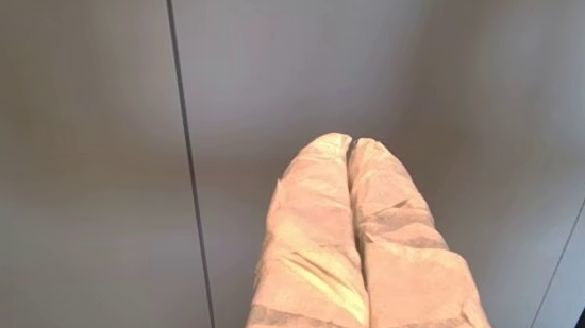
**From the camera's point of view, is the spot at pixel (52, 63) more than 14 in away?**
yes

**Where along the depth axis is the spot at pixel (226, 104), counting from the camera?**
Somewhere near 27.8 in.

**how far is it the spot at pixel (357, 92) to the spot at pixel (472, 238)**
It's about 10.9 in.

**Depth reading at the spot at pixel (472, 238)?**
Depth: 34.1 in.

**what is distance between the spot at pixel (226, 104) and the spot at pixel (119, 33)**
I'd say 4.9 in.

